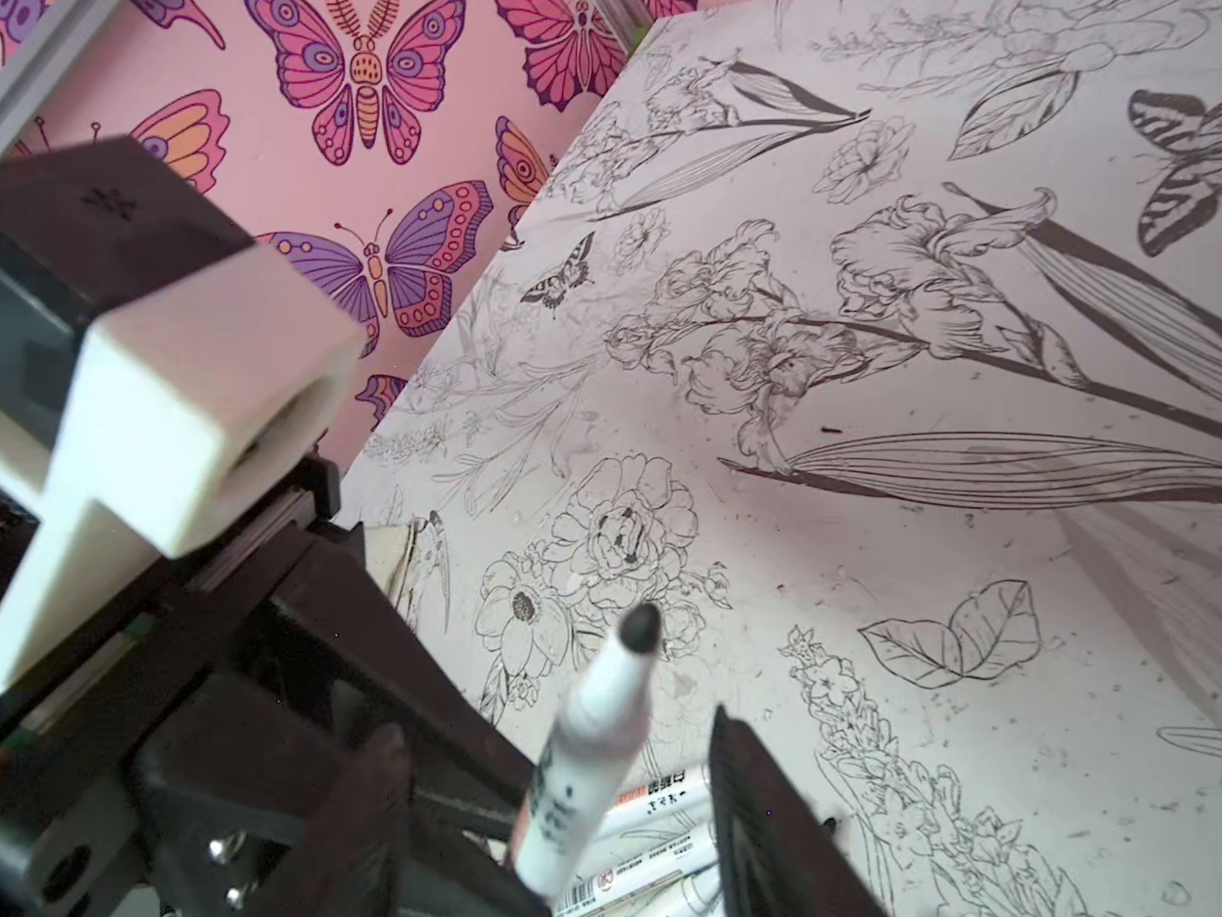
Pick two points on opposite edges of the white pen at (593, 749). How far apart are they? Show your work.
True size ≈ 1.3 cm
Edge pixels: (552, 727), (629, 769)
Size in the image = √((629 - 552)² + (769 - 727)²) = 88 px
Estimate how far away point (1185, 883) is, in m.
0.189
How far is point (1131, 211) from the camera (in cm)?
28.8
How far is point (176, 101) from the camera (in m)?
0.562
